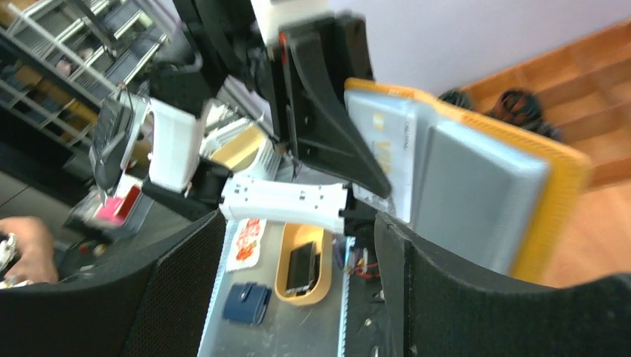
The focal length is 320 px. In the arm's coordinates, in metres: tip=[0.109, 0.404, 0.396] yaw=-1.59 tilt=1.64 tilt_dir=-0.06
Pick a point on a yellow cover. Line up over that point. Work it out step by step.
Yellow cover: at (571, 163)
Where the gripper would land: below the picture
Offset right in the picture ~ 0.108 m
Offset up in the picture ~ -0.002 m
Picture right, in the arm's axes = (cos(yaw), sin(yaw)) = (cos(-1.59), sin(-1.59)) = (-0.019, -1.000)
Picture up, in the arm's axes = (-sin(yaw), cos(yaw)) = (1.000, -0.019)
Move = offset right * picture right + offset up * picture up = 0.108 * (-0.019, -1.000) + (-0.002) * (1.000, -0.019) = (-0.004, -0.108) m
Goal = tip + move = (0.109, 0.404) + (-0.004, -0.108) = (0.105, 0.296) m
Length of the move = sqrt((-0.004)**2 + (-0.108)**2) = 0.108 m
Already lined up (within 0.02 m)? 0.108 >= 0.02, so no
